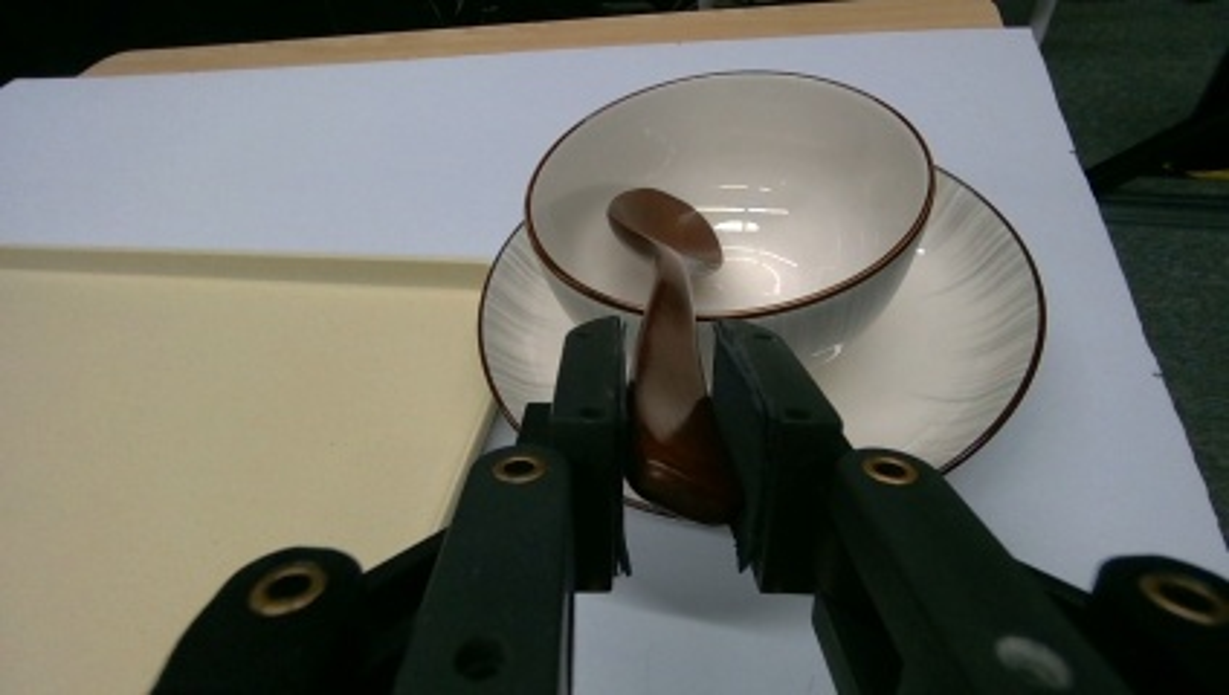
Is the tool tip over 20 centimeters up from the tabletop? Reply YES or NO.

NO

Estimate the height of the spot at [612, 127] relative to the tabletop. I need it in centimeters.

Approx. 7.2 centimeters

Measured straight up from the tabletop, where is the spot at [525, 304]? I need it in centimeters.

Approx. 2.8 centimeters

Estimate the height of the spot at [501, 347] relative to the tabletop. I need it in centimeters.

Approx. 3.2 centimeters

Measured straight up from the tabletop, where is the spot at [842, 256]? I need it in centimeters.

Approx. 3.7 centimeters

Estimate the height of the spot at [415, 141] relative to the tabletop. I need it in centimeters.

Approx. 0.0 centimeters

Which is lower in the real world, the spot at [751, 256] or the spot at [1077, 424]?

The spot at [1077, 424]

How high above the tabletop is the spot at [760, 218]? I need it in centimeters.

Approx. 3.6 centimeters

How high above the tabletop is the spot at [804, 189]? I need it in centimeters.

Approx. 4.7 centimeters

